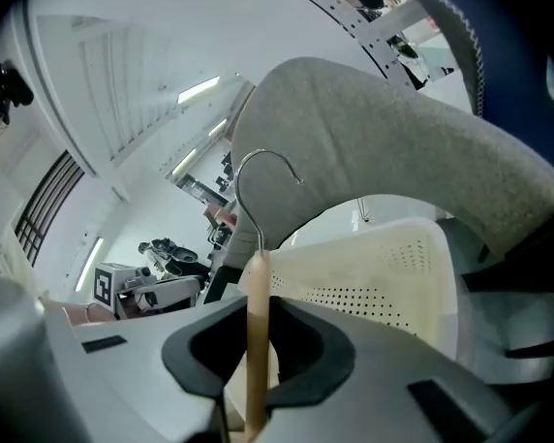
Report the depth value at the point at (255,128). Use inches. 10.0 in
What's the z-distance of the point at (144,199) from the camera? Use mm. 2572 mm
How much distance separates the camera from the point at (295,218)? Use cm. 34.5 cm
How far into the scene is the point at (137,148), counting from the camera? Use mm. 1733 mm
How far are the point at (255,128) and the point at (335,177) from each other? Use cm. 17.6 cm
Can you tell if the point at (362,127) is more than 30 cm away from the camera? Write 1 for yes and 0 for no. 0
